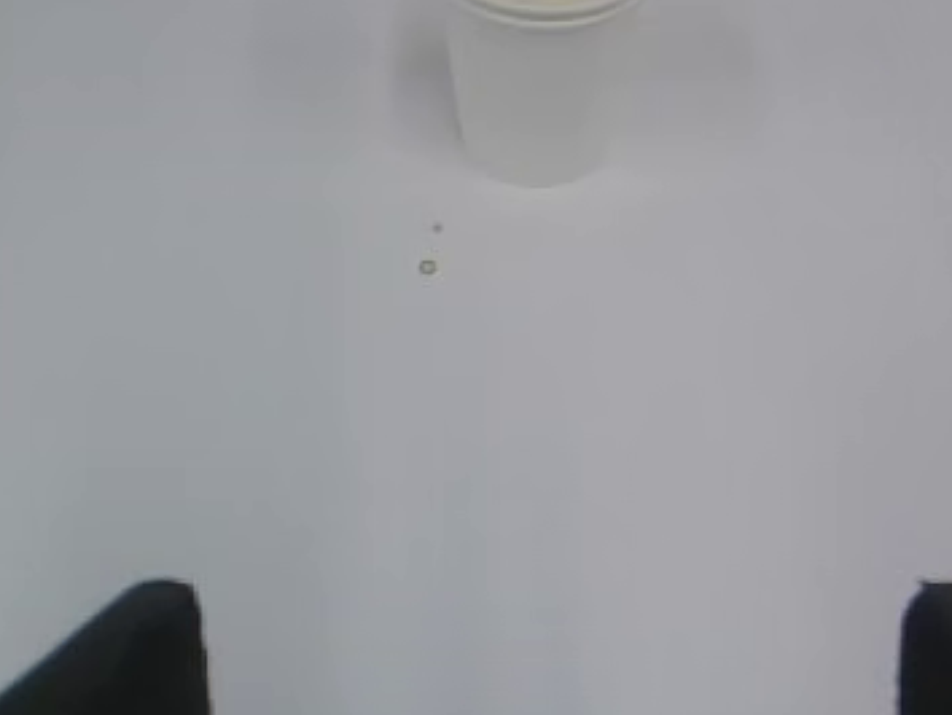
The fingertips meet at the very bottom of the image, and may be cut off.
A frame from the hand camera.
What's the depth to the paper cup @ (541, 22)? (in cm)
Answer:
41.9
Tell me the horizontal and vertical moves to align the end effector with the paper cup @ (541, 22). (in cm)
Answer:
left: 0.1; up: 1.4
